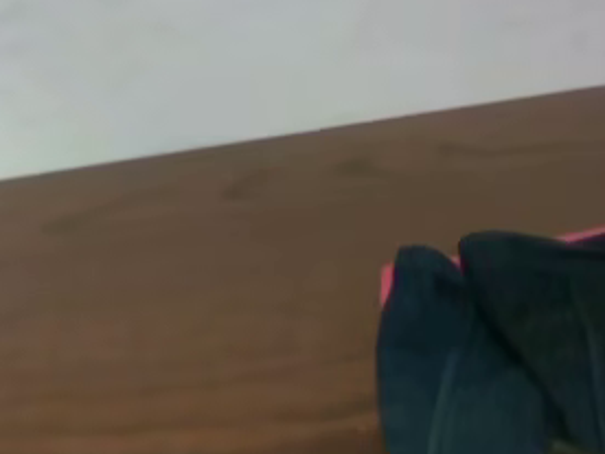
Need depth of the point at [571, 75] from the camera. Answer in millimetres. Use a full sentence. The estimated depth of the point at [571, 75] from the camera is 628 millimetres.
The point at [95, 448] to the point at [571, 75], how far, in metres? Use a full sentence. A straight line from the point at [95, 448] to the point at [571, 75] would be 0.493 metres long.
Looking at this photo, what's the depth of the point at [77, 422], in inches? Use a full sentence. In camera coordinates, the point at [77, 422] has a depth of 13.2 inches.
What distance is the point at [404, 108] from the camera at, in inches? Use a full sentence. In this image, the depth of the point at [404, 108] is roughly 24.4 inches.
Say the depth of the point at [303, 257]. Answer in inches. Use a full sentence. In this image, the depth of the point at [303, 257] is roughly 17.6 inches.
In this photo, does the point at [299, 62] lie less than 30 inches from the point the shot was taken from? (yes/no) Yes
